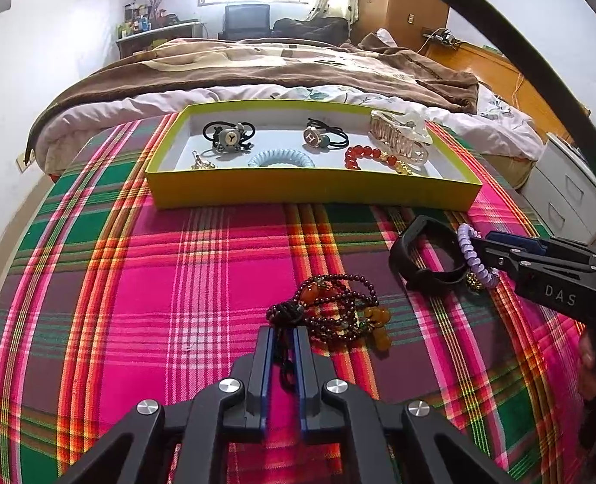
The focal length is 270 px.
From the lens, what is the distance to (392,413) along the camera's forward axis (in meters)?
0.07

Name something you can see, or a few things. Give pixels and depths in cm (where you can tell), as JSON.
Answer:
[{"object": "bed", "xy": [289, 70], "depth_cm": 71.8}, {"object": "yellow-green tray", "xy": [311, 187], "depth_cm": 18.3}, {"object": "dark bead necklace", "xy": [328, 308]}, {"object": "pale blue coil hair tie", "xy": [281, 159]}]

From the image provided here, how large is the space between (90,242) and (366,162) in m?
0.25

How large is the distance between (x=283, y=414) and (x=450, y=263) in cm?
15.3

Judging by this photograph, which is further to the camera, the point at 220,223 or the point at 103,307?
the point at 220,223

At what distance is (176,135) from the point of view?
0.730ft

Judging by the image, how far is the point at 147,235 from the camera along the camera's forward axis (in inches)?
6.45

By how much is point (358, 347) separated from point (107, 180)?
257mm

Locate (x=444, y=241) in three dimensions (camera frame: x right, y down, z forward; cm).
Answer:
(11.3, -0.3, 18.2)

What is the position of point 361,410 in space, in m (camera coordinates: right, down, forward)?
(0.019, 0.047, 0.063)

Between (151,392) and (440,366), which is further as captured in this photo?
(440,366)

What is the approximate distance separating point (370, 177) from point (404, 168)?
76mm

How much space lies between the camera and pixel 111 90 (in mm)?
481

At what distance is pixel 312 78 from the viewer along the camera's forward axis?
0.65m

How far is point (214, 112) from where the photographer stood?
26.5 centimetres

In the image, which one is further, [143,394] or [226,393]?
[143,394]

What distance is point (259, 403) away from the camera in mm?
68

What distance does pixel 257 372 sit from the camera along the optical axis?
82mm
